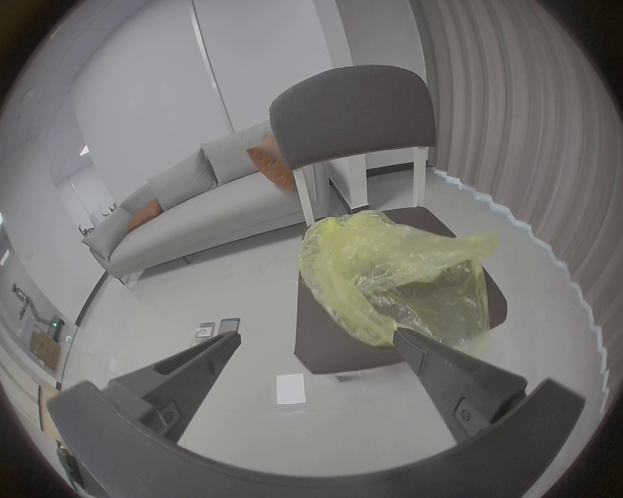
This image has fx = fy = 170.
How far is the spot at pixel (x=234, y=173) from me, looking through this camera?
49.3 in
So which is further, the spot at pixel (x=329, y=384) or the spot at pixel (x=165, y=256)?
the spot at pixel (x=165, y=256)
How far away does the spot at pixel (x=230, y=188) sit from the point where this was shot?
44.4 in
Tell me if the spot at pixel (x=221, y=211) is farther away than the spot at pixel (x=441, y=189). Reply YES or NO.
NO
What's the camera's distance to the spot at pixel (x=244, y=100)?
43.6 in
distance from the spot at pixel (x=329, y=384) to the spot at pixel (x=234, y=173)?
59.6 in
